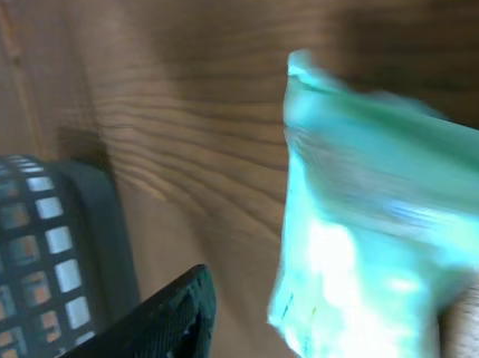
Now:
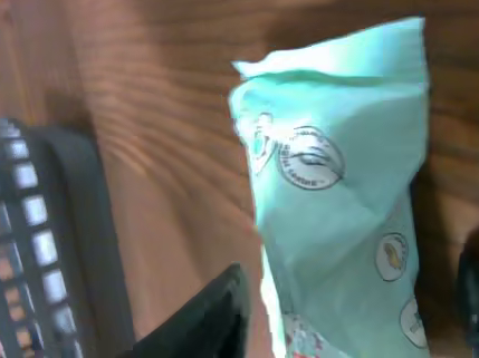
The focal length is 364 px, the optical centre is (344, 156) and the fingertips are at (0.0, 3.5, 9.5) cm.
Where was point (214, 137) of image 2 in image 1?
[232, 159]
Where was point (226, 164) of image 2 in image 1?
[244, 182]
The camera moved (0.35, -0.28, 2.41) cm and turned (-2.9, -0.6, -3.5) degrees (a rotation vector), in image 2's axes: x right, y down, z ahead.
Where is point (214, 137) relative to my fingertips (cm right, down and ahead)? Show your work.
Match in image 1: (232, 159)
Lens distortion: small
Corrected for the turn = (232, 159) rotated by (2.9, 0.6, 3.5) degrees = (237, 134)
Parallax in x = 237 - 214 = 23 px
Pixels from centre = 237 - 344 = -107 px
Depth = (focal length * move right - pixels from centre * move ahead) / parallax = (364 * 0.35 - (-107) * 2.41) / 23 = (127.4 - (-257.87)) / 23 = 385.27 / 23 = 16.8 cm
Right of the camera = (x - centre x) * depth / focal length = (214 - 344) * 16.8 / 364 = -6.0 cm
Down from the camera = (y - centre y) * depth / focal length = (137 - 156) * 16.8 / 364 = -0.9 cm
From the fingertips = (right, down, depth) - fingertips = (-6.0, -0.9, 16.8) - (0.0, 3.5, 9.5) = (-6.0, -4.4, 7.3) cm
Is that point where the fingertips would close? no
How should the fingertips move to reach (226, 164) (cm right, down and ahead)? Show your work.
Match in image 1: (244, 182)
Lens distortion: small
Corrected for the turn = (244, 182) rotated by (2.9, 0.6, 3.5) degrees = (247, 157)
Parallax in x = 247 - 226 = 21 px
Pixels from centre = 247 - 344 = -97 px
Depth = (focal length * move right - pixels from centre * move ahead) / parallax = (364 * 0.35 - (-97) * 2.41) / 21 = (127.4 - (-233.77)) / 21 = 361.17 / 21 = 17.2 cm
Right of the camera = (x - centre x) * depth / focal length = (226 - 344) * 17.2 / 364 = -5.6 cm
Down from the camera = (y - centre y) * depth / focal length = (164 - 156) * 17.2 / 364 = 0.4 cm
From the fingertips = (right, down, depth) - fingertips = (-5.6, 0.4, 17.2) - (0.0, 3.5, 9.5) = (-5.6, -3.1, 7.7) cm
Is that point where the fingertips would close? no
